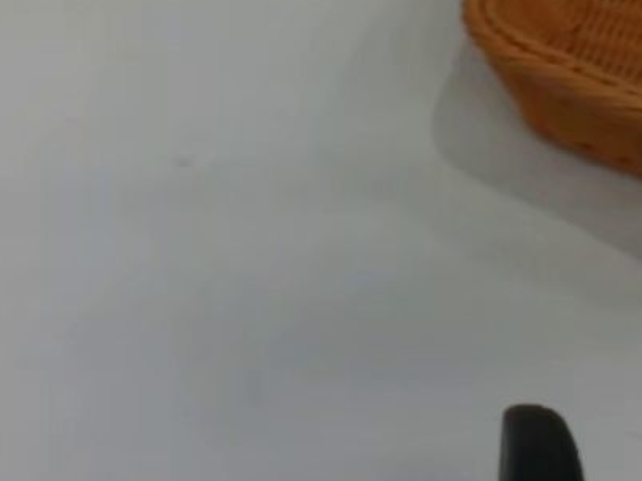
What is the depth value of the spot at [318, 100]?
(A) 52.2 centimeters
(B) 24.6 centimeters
(A)
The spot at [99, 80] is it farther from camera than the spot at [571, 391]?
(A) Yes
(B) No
(A)
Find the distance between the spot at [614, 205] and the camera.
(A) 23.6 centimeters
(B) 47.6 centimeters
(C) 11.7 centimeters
(B)
